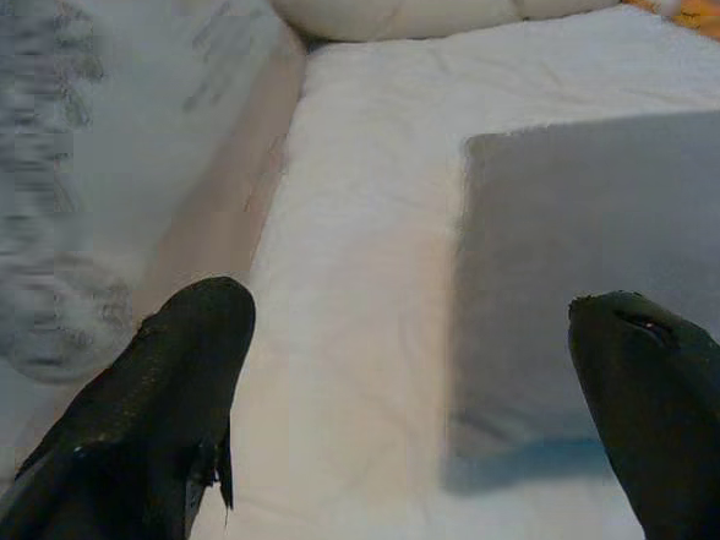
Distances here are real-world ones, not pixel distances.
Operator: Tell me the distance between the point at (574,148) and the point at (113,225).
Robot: 31.8cm.
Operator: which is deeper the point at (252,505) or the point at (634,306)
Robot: The point at (252,505).
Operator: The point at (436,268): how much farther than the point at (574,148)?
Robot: 11.3cm.
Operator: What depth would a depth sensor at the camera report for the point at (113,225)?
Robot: 35.0cm.
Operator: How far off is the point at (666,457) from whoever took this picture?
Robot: 7.0cm.
